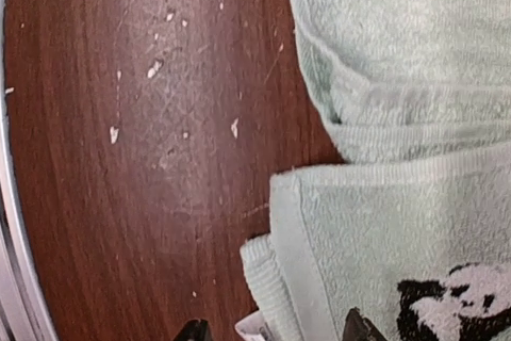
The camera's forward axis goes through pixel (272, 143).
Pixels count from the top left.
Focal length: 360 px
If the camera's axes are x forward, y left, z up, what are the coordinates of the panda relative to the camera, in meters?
0.121, -0.074, -0.067
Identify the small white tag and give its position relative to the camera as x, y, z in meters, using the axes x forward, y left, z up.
0.140, 0.009, -0.078
